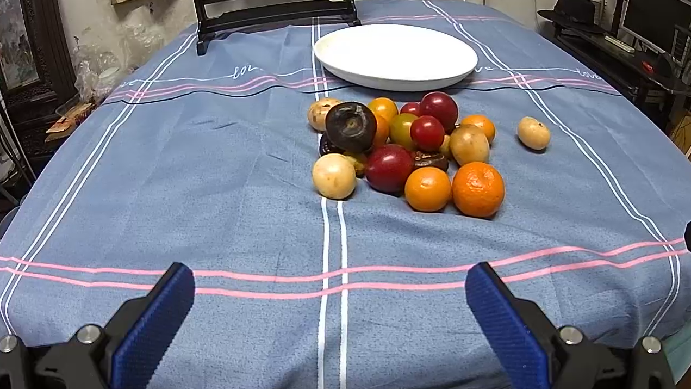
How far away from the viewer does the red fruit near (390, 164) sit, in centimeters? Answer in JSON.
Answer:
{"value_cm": 27.3}
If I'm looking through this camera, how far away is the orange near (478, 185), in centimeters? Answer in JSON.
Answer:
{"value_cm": 24.5}
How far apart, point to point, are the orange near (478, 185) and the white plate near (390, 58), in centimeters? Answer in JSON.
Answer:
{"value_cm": 33.8}
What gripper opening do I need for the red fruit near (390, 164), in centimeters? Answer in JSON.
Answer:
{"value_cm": 3.7}
